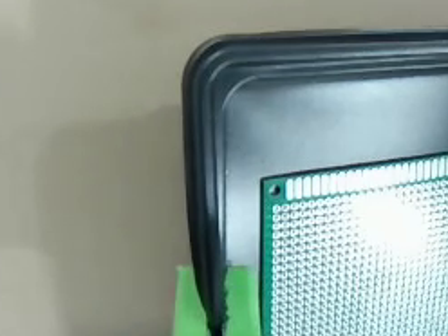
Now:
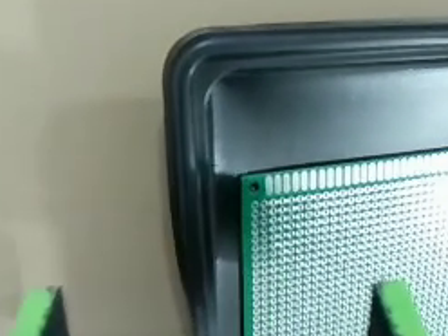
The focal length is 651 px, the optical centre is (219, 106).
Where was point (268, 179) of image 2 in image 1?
moved
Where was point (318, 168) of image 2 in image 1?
moved
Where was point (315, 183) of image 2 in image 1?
moved
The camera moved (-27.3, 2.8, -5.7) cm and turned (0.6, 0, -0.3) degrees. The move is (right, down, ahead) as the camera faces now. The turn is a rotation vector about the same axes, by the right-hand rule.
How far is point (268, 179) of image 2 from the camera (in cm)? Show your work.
Same point in image 1: it moved, so can't triangulate
Depth ≈ 16.8 cm
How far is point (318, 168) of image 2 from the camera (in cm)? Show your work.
Same point in image 1: it moved, so can't triangulate
Depth ≈ 17.1 cm
